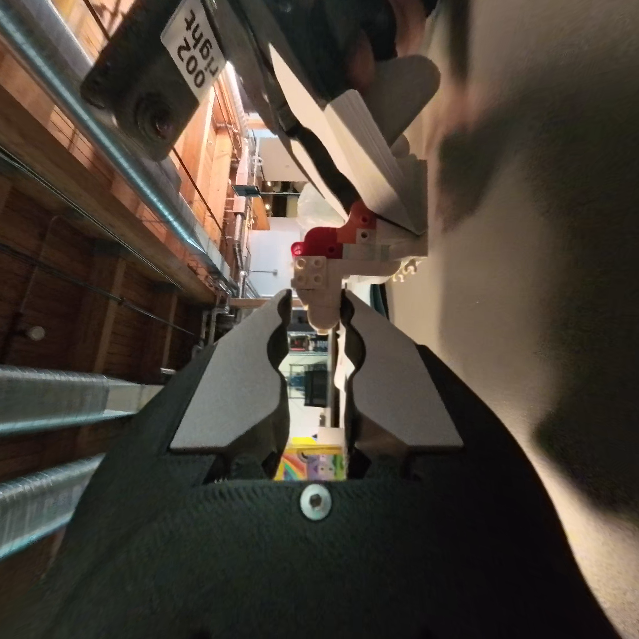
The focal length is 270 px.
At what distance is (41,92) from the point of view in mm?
2195

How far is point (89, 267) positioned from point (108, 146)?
1412 mm

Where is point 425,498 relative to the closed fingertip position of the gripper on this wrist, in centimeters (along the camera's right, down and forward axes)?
(2.0, 4.9, -10.1)

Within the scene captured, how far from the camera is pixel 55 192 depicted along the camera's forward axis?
2307 millimetres

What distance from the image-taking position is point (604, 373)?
0.200 feet

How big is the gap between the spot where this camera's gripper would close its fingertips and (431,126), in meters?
0.117

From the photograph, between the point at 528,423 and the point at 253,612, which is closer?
the point at 253,612

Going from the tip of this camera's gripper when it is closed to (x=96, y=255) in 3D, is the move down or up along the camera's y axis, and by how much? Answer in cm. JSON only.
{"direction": "up", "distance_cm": 73.1}

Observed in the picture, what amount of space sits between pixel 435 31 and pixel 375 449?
22.1 cm

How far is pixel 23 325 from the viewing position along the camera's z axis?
2390mm

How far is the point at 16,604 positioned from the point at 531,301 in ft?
12.876

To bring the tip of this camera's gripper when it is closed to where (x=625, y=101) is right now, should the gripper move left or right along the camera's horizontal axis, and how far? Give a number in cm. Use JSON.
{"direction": "right", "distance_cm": 6.5}

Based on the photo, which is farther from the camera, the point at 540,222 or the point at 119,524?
the point at 540,222

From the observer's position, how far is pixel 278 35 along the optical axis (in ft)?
0.343

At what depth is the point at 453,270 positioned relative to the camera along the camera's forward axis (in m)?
0.129

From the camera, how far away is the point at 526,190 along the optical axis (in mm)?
84

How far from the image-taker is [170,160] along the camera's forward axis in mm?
3119

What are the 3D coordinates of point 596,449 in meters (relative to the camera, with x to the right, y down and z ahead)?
(0.064, 0.030, 0.062)

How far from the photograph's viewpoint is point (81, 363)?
2806mm

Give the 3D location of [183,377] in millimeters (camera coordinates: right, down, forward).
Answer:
(-41, 18, 81)

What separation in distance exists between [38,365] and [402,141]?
3622 millimetres

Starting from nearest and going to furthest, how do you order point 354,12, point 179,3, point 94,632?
1. point 94,632
2. point 354,12
3. point 179,3

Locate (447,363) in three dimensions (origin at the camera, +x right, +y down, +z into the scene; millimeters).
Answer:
(64, 22, 133)

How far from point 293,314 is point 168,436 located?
89.03 inches

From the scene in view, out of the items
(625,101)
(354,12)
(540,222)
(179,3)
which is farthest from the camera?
(179,3)

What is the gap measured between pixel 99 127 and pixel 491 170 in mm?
3191

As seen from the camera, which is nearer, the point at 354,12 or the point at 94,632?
the point at 94,632
